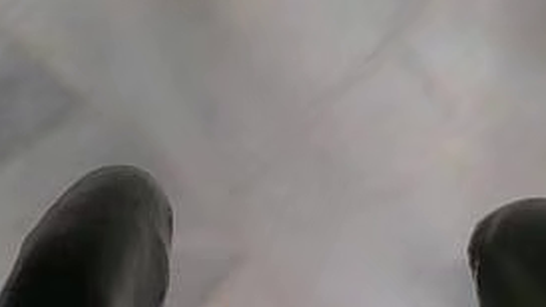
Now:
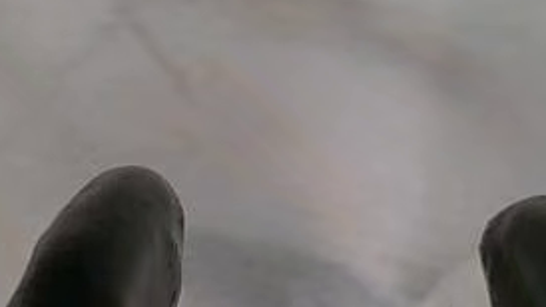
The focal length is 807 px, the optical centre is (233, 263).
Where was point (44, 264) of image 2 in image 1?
on the gripper
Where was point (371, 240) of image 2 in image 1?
out of view
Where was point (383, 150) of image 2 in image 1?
out of view
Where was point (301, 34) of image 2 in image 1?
out of view
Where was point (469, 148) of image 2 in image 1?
out of view
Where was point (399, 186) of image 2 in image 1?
out of view
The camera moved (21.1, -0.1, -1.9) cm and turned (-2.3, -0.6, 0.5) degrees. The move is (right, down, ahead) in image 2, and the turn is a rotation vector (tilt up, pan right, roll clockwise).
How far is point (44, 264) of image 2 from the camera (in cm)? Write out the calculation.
Match in image 1: it moves with the camera, so can't triangulate
Depth ≈ 7.9 cm
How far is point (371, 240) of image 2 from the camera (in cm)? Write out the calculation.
Match in image 1: out of view, so can't triangulate
Depth ≈ 62.3 cm
